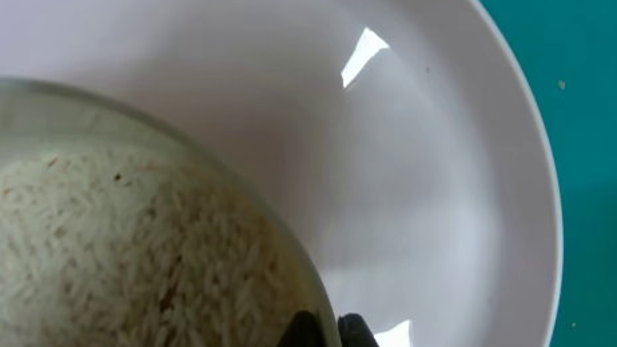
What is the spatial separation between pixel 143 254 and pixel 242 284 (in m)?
0.025

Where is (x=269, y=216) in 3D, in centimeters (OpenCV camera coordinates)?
(-1.0, 1.1, 10.9)

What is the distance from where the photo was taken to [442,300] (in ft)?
0.372

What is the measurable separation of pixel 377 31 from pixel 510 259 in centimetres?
6.6

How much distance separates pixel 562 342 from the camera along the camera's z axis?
0.124 meters

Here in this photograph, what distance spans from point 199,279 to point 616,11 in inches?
5.00

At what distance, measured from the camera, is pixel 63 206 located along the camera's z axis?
107mm

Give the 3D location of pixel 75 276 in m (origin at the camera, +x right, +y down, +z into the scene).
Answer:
(-0.057, 0.025, 0.108)

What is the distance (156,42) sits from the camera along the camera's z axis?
0.331 feet

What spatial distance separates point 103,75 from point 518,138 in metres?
0.101

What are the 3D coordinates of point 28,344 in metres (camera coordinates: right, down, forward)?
(-0.068, 0.042, 0.108)

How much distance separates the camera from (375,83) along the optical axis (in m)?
0.104

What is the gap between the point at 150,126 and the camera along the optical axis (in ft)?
0.349

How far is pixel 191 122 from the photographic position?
0.107m

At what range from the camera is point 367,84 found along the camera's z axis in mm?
104

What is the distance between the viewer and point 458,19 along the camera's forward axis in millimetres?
103

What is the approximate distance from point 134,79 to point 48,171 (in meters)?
0.031

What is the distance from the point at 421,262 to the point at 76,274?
0.086 meters
